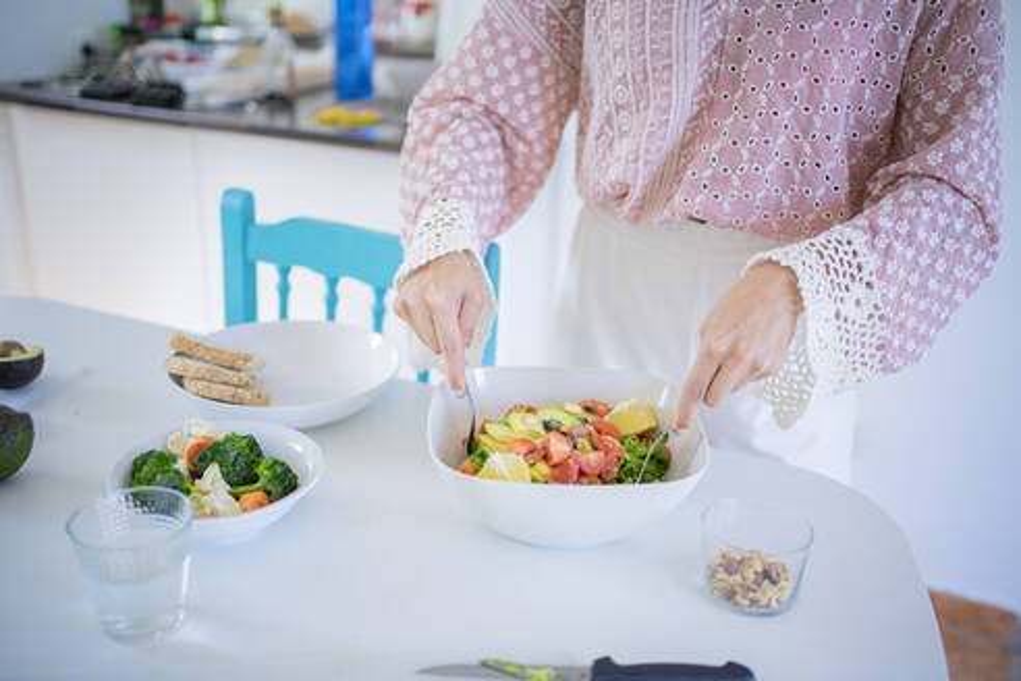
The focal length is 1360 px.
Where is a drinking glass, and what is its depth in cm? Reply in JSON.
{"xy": [135, 559], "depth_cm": 96.7}
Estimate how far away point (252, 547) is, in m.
1.07
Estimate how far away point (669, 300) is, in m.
1.35
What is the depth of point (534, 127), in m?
1.35
